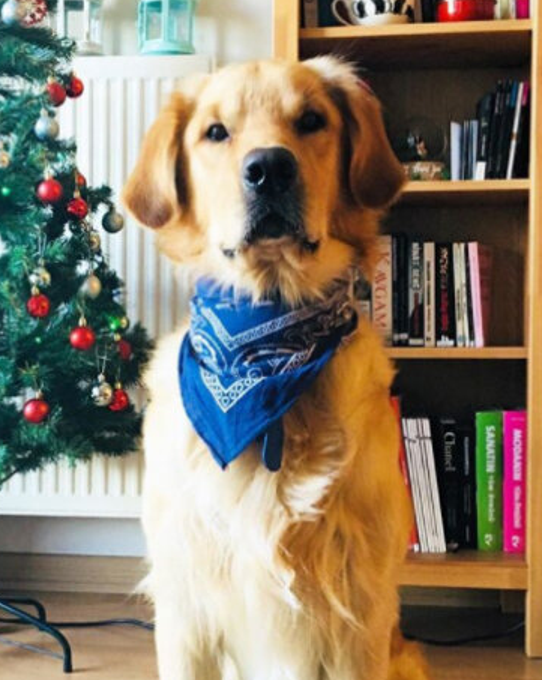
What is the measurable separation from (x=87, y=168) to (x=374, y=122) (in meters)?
1.13

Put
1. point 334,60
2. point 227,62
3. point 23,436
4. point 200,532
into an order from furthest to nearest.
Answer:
point 227,62 → point 23,436 → point 334,60 → point 200,532

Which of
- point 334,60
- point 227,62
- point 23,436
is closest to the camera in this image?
point 334,60

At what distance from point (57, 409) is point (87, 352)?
13 centimetres

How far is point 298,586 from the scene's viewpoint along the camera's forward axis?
1.09m

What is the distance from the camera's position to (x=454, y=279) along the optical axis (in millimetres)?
2079

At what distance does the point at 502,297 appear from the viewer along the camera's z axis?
223 cm

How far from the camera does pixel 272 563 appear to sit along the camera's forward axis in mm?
1091

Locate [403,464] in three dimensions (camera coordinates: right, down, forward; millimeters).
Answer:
(289, 272, 2058)

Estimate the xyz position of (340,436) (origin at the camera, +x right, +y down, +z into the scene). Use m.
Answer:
(0.08, 0.12, 1.13)

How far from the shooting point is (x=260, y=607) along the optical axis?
3.60ft

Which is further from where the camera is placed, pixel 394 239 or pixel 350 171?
pixel 394 239

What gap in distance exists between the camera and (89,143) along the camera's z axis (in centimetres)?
224

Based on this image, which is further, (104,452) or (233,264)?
(104,452)

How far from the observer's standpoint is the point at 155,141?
1.26 meters

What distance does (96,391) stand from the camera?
192 centimetres

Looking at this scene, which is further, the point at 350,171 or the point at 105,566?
the point at 105,566

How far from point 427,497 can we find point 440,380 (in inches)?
13.9

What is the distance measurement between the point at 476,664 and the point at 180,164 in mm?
1217

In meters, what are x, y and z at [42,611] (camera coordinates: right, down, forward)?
(-0.51, 0.60, 2.10)

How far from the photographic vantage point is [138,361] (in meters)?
2.06

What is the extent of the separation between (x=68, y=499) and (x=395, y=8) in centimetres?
136

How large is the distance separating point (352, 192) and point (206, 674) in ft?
2.12
